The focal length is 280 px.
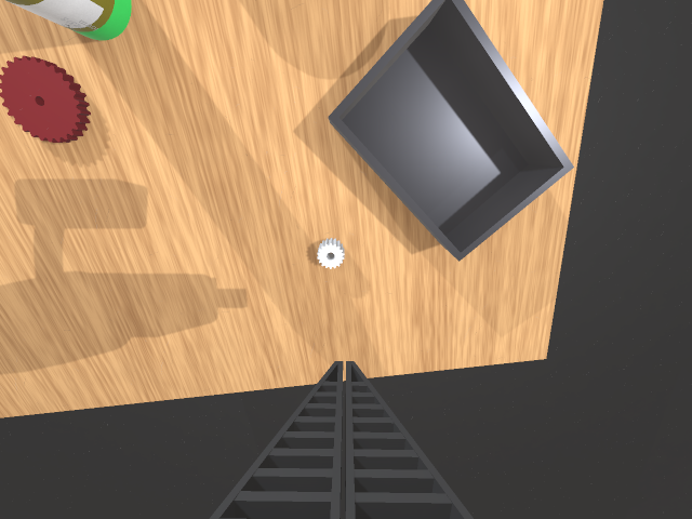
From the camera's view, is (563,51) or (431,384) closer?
(563,51)

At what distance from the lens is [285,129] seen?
21.7 cm

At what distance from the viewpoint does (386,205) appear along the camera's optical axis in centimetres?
23.9

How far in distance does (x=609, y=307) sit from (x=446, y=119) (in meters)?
1.69

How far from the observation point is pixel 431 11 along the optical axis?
0.16 meters

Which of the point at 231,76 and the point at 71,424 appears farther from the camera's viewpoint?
the point at 71,424

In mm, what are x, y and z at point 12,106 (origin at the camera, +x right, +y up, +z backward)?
(-235, 108, -201)

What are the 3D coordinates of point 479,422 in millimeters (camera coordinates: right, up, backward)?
(762, -929, -1625)

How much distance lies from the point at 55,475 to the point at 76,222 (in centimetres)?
251.5

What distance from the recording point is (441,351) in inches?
11.56

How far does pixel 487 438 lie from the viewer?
1673 millimetres

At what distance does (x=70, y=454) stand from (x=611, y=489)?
336.6cm

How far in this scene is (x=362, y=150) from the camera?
0.18m

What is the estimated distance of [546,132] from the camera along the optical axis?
182 millimetres

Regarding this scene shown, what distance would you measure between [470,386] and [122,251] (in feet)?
5.55

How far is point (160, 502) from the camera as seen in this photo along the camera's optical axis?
1830 millimetres

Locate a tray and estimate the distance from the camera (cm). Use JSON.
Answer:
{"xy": [451, 129], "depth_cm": 21.6}

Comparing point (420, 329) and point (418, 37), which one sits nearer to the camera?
point (418, 37)

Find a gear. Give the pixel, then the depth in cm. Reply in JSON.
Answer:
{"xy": [331, 248], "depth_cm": 23.4}
